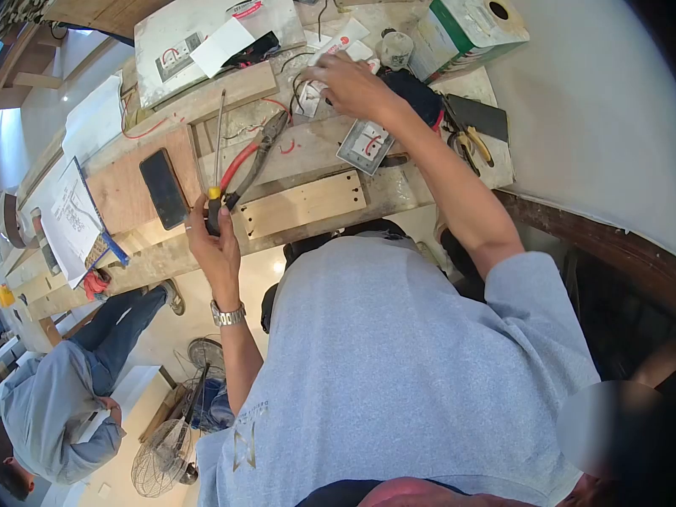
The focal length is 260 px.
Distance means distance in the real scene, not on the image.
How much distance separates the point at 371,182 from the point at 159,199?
0.451 metres

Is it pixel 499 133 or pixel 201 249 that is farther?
pixel 499 133

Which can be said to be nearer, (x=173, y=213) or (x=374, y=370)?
(x=374, y=370)

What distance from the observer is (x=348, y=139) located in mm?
439

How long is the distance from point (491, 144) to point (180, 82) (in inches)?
28.42

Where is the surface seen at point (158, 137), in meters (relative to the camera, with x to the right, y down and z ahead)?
(-0.368, -0.245, 0.405)

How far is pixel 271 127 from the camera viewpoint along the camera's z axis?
1.374 ft

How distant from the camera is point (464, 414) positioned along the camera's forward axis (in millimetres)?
154

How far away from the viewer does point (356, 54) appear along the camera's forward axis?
412 mm

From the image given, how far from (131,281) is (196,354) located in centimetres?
150.7

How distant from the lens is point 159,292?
145.8 centimetres

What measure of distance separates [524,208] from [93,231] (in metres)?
1.132

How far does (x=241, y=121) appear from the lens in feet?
1.560

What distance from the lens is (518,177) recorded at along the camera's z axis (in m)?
0.543

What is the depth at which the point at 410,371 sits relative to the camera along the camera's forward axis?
0.208m

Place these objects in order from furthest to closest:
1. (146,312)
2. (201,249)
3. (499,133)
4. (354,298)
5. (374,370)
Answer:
1. (146,312)
2. (499,133)
3. (201,249)
4. (354,298)
5. (374,370)

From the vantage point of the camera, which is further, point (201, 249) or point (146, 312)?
point (146, 312)

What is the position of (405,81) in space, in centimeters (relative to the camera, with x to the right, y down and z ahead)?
(15.2, -36.2, 45.0)

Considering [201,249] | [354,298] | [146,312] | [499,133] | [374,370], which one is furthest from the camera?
[146,312]

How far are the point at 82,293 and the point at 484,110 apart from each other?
1.413 meters

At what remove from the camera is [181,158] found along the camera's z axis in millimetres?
421

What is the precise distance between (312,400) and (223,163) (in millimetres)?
443

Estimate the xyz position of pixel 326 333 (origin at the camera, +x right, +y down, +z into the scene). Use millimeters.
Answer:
(-11, 85, 267)
